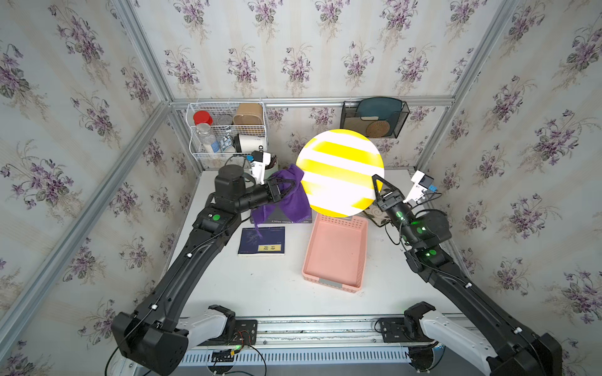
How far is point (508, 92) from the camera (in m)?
0.755
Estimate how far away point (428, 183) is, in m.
0.578
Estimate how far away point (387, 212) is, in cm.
61.2
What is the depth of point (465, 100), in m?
0.945
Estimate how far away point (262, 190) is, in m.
0.592
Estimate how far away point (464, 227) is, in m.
0.951
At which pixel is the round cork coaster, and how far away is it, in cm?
(376, 128), 98.8 cm
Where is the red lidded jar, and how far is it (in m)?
(200, 117), 0.937 m
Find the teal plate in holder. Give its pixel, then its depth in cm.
(385, 108), 96.6 cm
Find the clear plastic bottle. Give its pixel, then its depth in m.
(205, 139), 0.933 m
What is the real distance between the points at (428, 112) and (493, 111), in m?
0.258
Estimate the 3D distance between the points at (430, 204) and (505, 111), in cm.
48.9
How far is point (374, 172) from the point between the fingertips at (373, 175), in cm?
1.2
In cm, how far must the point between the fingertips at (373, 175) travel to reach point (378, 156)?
5.6
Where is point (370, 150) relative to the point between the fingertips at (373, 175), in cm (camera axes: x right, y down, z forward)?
-0.8, -7.2, -0.1
